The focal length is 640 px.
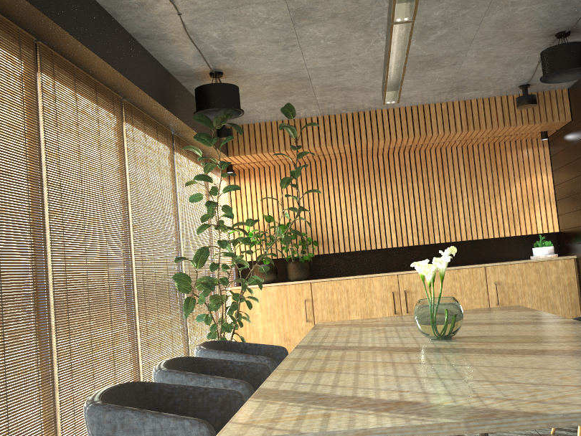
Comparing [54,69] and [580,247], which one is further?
[580,247]

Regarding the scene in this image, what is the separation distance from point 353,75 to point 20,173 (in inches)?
161

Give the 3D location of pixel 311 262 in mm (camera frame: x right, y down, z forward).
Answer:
(331, 686, 9885)

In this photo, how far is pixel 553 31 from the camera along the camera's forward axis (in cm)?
606

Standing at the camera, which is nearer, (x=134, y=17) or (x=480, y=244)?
(x=134, y=17)

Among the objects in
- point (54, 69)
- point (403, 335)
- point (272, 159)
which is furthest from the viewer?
point (272, 159)

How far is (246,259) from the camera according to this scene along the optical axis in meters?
10.0

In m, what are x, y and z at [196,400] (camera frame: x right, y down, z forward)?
(-0.48, 0.93, 3.27)

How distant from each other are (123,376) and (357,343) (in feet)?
7.10

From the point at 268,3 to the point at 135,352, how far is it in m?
3.05

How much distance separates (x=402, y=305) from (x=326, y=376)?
624cm

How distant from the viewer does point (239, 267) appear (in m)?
10.0

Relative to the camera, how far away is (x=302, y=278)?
9261 millimetres

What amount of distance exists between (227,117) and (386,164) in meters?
3.88

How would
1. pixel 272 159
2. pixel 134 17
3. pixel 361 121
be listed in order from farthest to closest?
pixel 272 159 > pixel 361 121 > pixel 134 17

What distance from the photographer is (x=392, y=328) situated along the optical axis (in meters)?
4.61

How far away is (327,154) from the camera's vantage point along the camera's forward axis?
30.6 feet

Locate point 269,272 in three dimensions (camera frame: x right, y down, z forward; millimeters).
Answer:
(-306, 789, 9290)

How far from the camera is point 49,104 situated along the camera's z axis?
433 centimetres

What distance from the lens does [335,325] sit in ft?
17.4

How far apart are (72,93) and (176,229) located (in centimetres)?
245

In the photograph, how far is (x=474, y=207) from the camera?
31.1 ft

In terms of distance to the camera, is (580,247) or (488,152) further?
(488,152)
